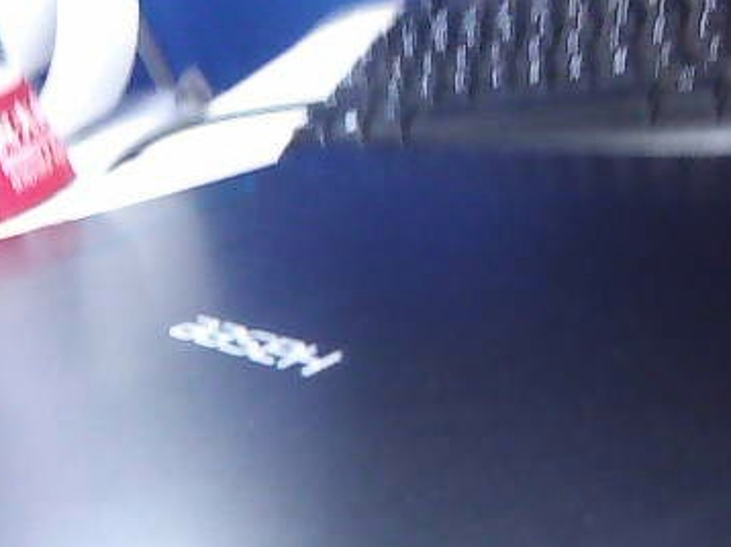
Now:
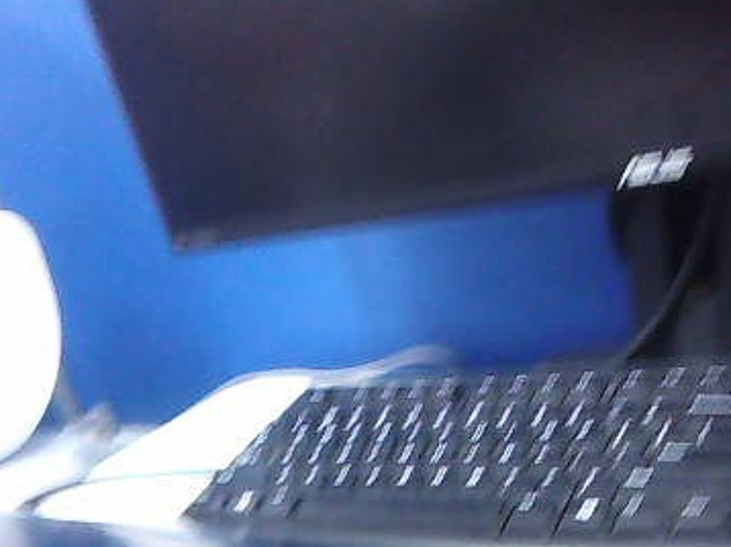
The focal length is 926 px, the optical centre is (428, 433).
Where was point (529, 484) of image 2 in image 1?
[687, 61]
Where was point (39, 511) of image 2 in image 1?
[135, 163]
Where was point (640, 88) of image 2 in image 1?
out of view
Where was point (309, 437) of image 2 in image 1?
[417, 46]
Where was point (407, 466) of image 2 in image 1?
[534, 61]
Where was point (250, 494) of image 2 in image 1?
[354, 115]
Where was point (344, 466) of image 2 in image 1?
[460, 71]
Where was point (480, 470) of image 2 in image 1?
[624, 53]
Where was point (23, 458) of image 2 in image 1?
[120, 120]
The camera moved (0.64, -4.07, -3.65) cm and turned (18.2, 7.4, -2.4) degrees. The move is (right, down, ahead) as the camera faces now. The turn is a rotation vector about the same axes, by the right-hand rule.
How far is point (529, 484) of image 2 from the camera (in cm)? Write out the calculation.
Same point in image 1: (687, 61)
Lens distortion: small
Without the rotation = (687, 61) rotated by (-18.2, -7.4, 2.4) degrees = (556, 386)
Disparity in y = 386 − 484 = -98 px
Pixels from centre = 386 − 433 = -47 px
Depth = (focal length × move down − pixels from centre × move ahead) ÷ disparity = (926 × (-4.07) − (-47) × (-3.65)) ÷ (-98) = (-3768.82 − 171.55) ÷ (-98) = -3940.37 ÷ (-98) = 40.2 cm
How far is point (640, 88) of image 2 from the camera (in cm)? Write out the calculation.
Same point in image 1: out of view, so can't triangulate
Depth ≈ 39.8 cm
